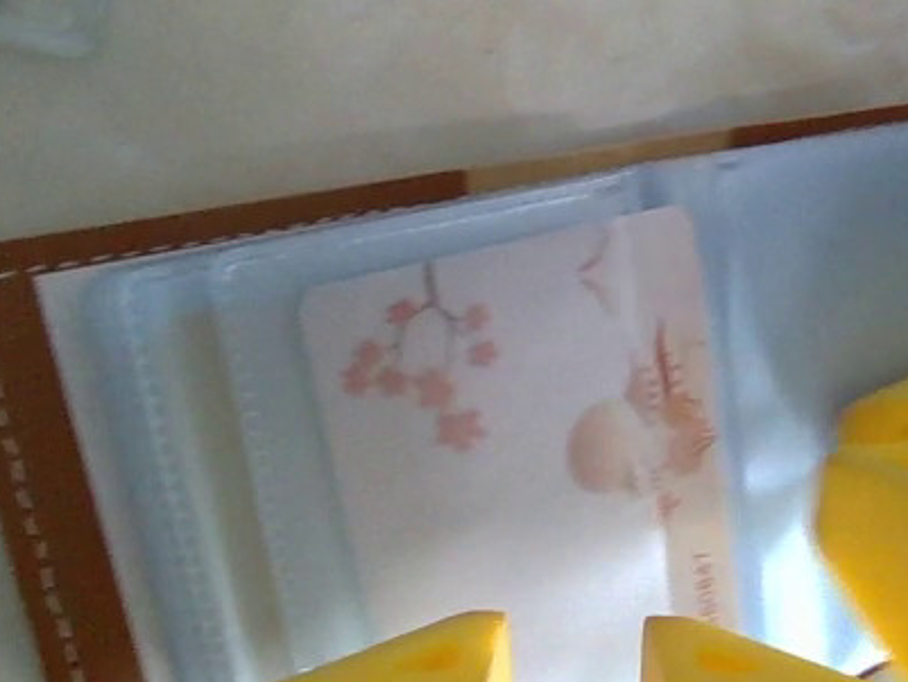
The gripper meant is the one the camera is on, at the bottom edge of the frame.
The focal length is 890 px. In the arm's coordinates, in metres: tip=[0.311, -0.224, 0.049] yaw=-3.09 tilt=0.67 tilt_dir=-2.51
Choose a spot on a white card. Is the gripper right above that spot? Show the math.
White card: pixel (494, 440)
Where the gripper would land: (473, 585)
Gap right in the image ≈ 0.003 m
Gap up in the image ≈ 0.019 m
Image right, in the arm's axes = (cos(yaw), sin(yaw)) = (cos(-3.09), sin(-3.09)) = (-0.999, -0.052)
Image up, in the arm's axes = (-sin(yaw), cos(yaw)) = (0.052, -0.999)
Move = gap right × image right + gap up × image up = 0.003 × (-0.999, -0.052) + 0.019 × (0.052, -0.999) = (-0.002, -0.019) m
Target = tip + move = (0.311, -0.224) + (-0.002, -0.019) = (0.309, -0.243) m
Distance to move = √((-0.002)² + (-0.019)²) = 0.019 m
Lined up (within 0.02 m)? 0.019 < 0.02, so yes
